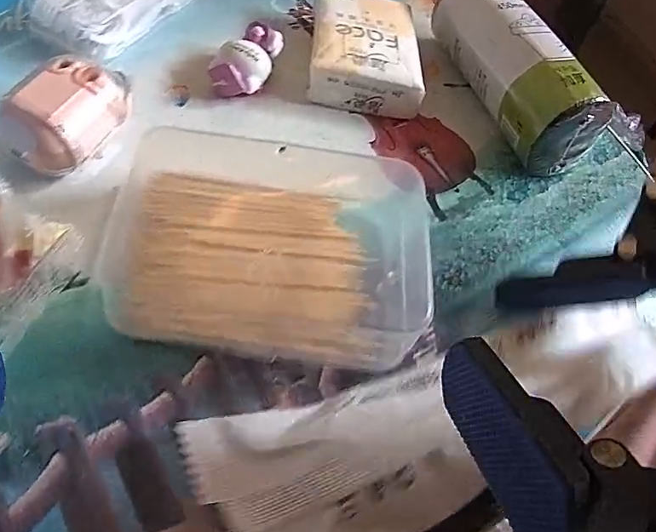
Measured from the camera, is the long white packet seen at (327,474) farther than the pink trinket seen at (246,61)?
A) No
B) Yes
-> A
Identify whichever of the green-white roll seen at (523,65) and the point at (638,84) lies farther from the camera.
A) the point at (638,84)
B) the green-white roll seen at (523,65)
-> A
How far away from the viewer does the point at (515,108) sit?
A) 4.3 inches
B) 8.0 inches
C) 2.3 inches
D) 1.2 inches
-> B
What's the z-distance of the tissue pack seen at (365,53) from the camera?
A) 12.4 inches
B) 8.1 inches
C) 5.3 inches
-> B
